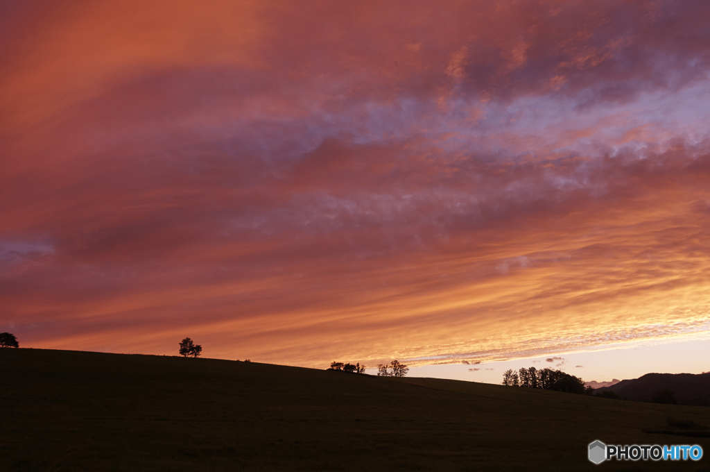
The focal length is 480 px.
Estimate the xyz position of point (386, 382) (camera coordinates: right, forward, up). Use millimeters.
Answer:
(4341, 65938, -20178)

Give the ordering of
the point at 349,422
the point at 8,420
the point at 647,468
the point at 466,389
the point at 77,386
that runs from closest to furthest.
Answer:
the point at 647,468 < the point at 8,420 < the point at 349,422 < the point at 77,386 < the point at 466,389

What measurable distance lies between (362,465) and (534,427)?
842 inches

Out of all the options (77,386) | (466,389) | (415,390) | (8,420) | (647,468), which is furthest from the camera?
(466,389)

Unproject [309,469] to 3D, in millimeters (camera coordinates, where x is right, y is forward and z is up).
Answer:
(-1895, 20000, -9738)

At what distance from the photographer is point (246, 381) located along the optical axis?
2116 inches

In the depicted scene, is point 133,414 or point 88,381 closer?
point 133,414

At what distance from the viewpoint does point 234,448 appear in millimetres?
23516

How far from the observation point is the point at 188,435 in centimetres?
2602

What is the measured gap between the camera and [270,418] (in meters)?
33.7

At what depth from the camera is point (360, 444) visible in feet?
84.6

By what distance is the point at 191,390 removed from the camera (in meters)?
44.7

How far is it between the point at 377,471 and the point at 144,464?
373 inches

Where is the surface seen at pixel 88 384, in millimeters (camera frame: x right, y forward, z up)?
(-23610, 42438, -13171)

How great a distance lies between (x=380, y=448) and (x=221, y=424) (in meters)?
11.2

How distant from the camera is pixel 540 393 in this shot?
7544 cm

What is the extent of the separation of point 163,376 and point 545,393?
55.4 metres

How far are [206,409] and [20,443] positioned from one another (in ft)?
49.5

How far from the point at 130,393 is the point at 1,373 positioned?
1434 cm

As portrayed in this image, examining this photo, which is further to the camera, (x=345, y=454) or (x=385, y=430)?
(x=385, y=430)

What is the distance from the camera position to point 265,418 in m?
33.7

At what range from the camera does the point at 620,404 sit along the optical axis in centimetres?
6669

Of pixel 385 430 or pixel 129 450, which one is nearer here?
pixel 129 450
